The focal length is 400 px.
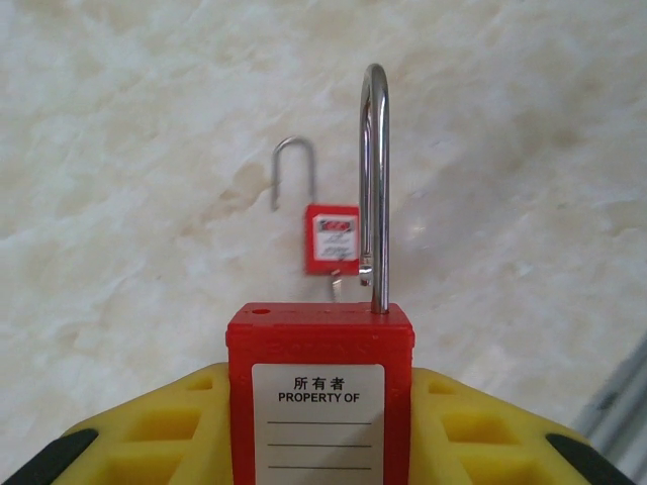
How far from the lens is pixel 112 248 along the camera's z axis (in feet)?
0.845

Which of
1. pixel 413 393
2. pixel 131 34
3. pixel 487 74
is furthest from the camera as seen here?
pixel 487 74

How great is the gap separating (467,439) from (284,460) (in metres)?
0.037

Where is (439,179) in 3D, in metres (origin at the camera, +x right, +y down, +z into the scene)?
(0.096, -0.052, 0.311)

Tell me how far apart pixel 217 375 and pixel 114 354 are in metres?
0.193

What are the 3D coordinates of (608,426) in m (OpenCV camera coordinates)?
(0.207, 0.129, 0.279)

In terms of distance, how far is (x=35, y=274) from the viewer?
245 millimetres

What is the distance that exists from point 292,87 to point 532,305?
0.248 m

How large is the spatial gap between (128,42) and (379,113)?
29.3 cm

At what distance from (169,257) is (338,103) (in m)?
0.174

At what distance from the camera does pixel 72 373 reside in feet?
0.768

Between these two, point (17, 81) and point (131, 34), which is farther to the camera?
point (131, 34)

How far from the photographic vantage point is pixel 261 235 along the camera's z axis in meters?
0.276

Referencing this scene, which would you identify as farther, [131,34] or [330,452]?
[131,34]

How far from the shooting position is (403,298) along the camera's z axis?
0.280 metres

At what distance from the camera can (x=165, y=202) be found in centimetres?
27.1

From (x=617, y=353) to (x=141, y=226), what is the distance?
357 millimetres

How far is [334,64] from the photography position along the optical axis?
325mm

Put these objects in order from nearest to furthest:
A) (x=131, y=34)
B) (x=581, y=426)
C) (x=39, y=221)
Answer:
(x=39, y=221) < (x=581, y=426) < (x=131, y=34)

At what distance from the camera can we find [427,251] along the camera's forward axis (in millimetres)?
293

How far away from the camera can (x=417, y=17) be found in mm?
354

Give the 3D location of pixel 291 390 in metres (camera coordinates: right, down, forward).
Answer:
(-0.005, 0.029, 0.081)
